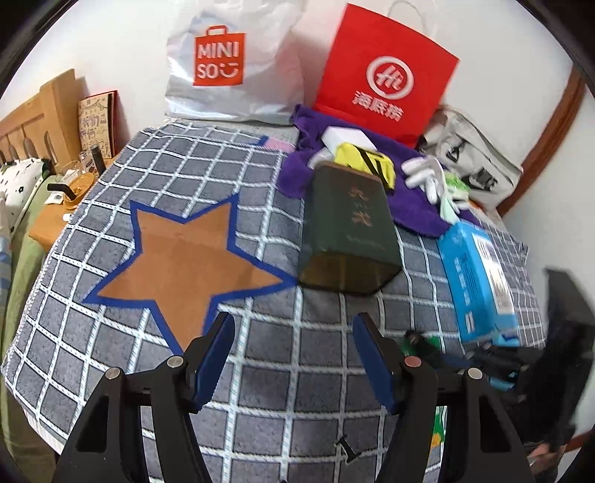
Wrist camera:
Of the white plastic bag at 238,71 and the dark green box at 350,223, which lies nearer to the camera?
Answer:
The nearer one is the dark green box.
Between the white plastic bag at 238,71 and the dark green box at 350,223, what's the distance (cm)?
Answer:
My estimate is 27.7 cm.
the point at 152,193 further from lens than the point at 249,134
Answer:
no
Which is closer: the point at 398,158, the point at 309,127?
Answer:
I'd say the point at 309,127.
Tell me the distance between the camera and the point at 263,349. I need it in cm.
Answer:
16.7 cm or so.
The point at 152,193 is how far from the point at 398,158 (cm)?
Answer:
That's roughly 42.8 cm.
